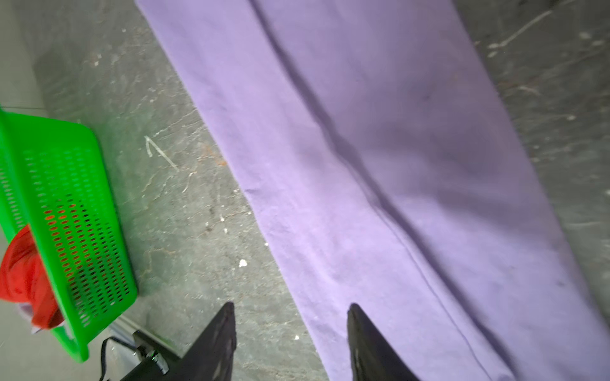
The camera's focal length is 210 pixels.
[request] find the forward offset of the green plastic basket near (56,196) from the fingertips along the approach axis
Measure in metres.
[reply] 0.194 m.
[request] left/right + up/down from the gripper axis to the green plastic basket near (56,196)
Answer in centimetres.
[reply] 31.1 cm left / 4.7 cm down.
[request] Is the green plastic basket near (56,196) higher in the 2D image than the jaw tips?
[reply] Yes.
